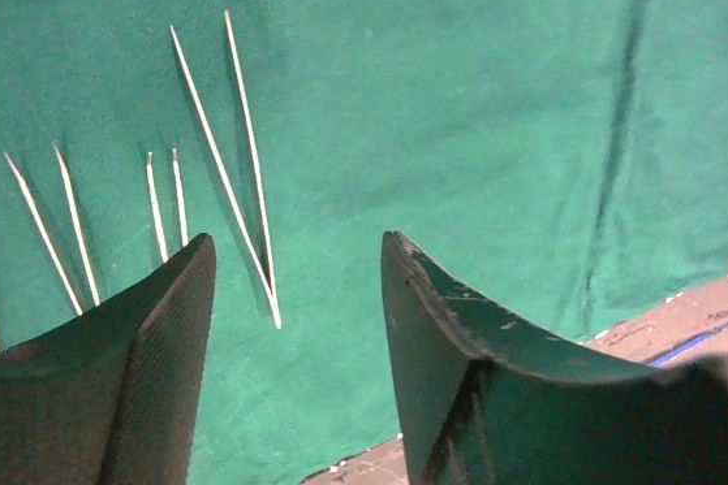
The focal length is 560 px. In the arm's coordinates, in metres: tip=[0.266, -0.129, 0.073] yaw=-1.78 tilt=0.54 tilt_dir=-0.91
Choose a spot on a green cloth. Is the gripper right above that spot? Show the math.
Green cloth: pixel (594, 152)
Going straight down, the gripper lands at: (236, 156)
Gap right in the picture ≈ 0.178 m
Gap up in the picture ≈ -0.028 m
Picture right, in the arm's axes = (cos(yaw), sin(yaw)) = (cos(-1.78), sin(-1.78)) = (-0.208, -0.978)
Picture up, in the arm's axes = (-sin(yaw), cos(yaw)) = (0.978, -0.208)
Move = gap right * picture right + gap up * picture up = 0.178 * (-0.208, -0.978) + (-0.028) * (0.978, -0.208) = (-0.064, -0.168) m
Target = tip + move = (0.266, -0.129) + (-0.064, -0.168) = (0.202, -0.297) m
Length of the move = sqrt((-0.064)^2 + (-0.168)^2) = 0.180 m
Lined up (within 0.02 m)? 0.180 >= 0.02, so no
